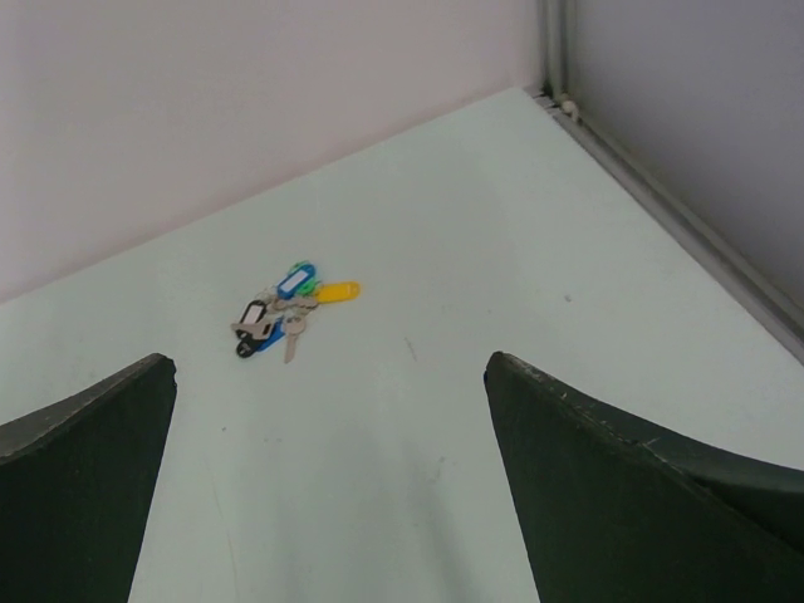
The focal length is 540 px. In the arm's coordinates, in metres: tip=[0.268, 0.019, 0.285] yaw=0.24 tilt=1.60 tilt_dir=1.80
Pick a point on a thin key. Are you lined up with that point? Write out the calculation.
Thin key: at (295, 320)
Spot straight below the gripper: (481, 594)
Error right in the picture ≈ -0.137 m
Error up in the picture ≈ 0.256 m
Picture right, in the arm's axes = (cos(yaw), sin(yaw)) = (cos(0.24), sin(0.24)) = (0.971, 0.238)
Picture up, in the arm's axes = (-sin(yaw), cos(yaw)) = (-0.238, 0.971)
Move = error right * picture right + error up * picture up = -0.137 * (0.971, 0.238) + 0.256 * (-0.238, 0.971) = (-0.194, 0.216) m
Target = tip + move = (0.268, 0.019) + (-0.194, 0.216) = (0.074, 0.235) m
Distance to move = sqrt((-0.194)^2 + 0.216^2) = 0.290 m
Lined up (within 0.02 m)? 0.290 >= 0.02, so no
